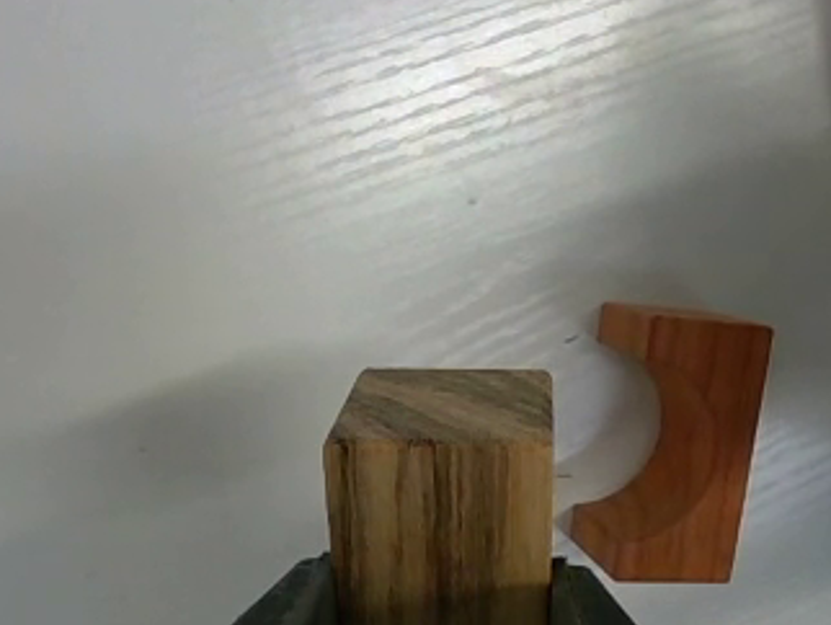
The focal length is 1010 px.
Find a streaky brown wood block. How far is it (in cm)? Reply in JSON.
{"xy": [437, 453], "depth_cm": 12.8}
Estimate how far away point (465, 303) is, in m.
0.230
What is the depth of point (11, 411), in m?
0.209
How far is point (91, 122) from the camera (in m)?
0.200
